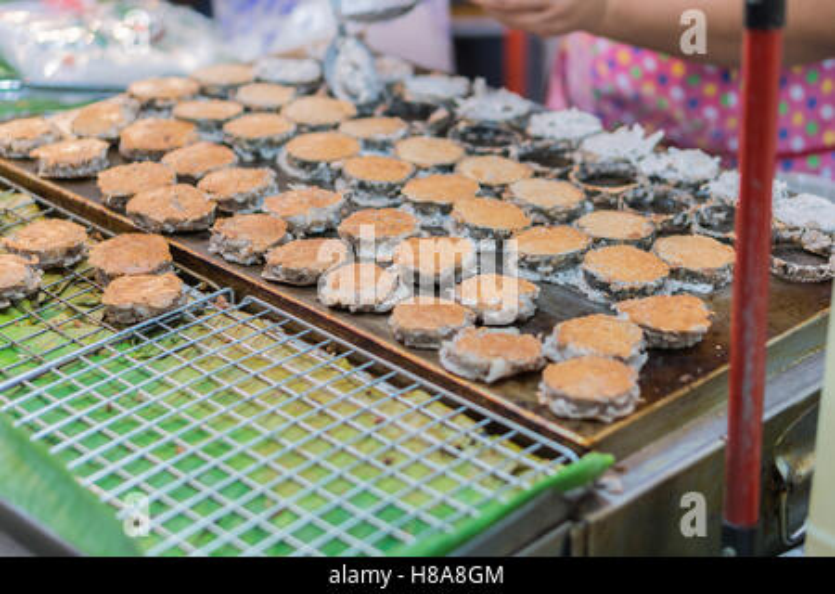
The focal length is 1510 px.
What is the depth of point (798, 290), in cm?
120.6
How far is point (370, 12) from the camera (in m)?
1.489
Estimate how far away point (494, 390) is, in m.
1.116
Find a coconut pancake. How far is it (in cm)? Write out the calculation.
Position in the image: (490, 353)
Edge pixels: (440, 355), (540, 353)
Size in the image = √((540 − 440)² + (355 − 353)²) = 100 px
True size ≈ 7.5 cm
Depth = focal length × true size ÷ size in the image = 1510 × 7.5 ÷ 100 = 113.2 cm
